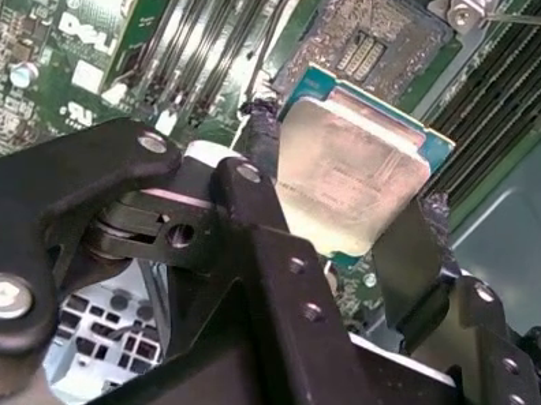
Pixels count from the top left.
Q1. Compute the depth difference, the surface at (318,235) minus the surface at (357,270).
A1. -5.1 in

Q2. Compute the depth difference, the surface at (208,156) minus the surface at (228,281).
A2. 1.2 in

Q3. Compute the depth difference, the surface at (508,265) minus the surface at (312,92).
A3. 3.4 in

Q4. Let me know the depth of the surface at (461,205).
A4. 10.2 in

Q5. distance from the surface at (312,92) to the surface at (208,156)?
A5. 1.4 in

